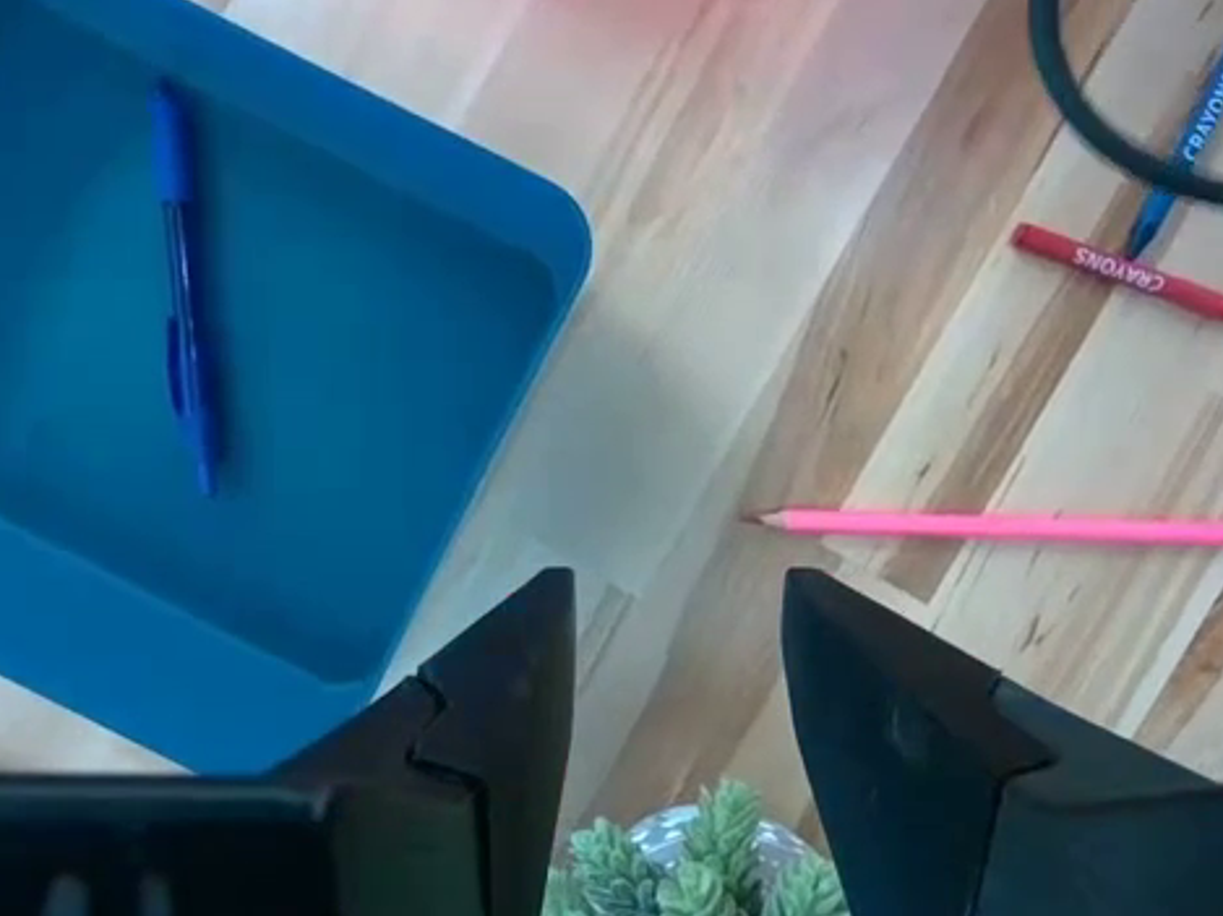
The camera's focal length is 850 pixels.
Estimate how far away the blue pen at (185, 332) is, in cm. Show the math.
Physical span ≈ 13.5 cm
Edges: (161, 87), (201, 492)
Span in pixels = √((201 - 161)² + (492 - 87)²) = 407 px
Distance = focal length × physical span / span in pixels = 850 × 13.5 / 407 = 28.2 cm
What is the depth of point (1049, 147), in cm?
28.8
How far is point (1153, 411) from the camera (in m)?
0.292
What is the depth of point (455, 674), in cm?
7.5
